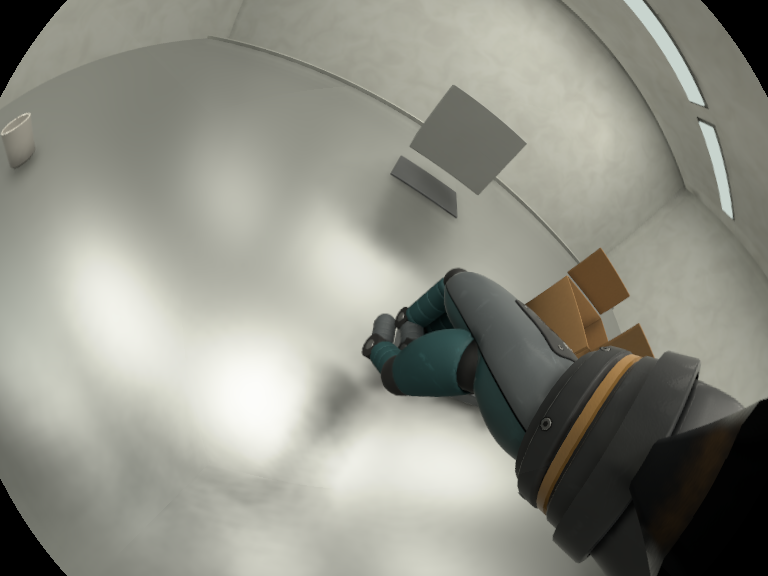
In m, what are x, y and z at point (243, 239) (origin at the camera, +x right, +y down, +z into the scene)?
(-0.160, -0.055, 0.261)

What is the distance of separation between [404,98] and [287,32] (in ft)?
6.91

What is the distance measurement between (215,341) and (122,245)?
0.526 ft

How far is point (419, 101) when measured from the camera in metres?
2.85

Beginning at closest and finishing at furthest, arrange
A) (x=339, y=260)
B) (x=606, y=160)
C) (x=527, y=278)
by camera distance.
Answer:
1. (x=339, y=260)
2. (x=527, y=278)
3. (x=606, y=160)

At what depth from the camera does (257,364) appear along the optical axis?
0.20 metres

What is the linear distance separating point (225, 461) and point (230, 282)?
6.60 inches

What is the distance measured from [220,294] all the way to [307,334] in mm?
96

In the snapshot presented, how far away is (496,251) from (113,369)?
0.71 meters

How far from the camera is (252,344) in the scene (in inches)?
8.26

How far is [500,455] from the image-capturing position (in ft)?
0.89

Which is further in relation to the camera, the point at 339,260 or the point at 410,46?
the point at 410,46

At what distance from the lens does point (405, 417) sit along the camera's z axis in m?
0.25

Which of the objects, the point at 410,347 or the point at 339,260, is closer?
the point at 410,347

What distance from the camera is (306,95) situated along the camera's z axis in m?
0.60

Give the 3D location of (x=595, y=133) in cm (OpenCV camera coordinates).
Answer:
(305.4, -223.1, 235.4)

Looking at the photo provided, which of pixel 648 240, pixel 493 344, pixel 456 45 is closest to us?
pixel 493 344

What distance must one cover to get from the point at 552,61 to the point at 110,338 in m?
4.23

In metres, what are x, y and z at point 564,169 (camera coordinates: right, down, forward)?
(2.712, -1.780, 2.931)

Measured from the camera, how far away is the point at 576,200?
125.63 inches

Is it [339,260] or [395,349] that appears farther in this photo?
[339,260]

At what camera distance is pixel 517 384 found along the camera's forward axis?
0.222ft

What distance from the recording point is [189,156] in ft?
0.90
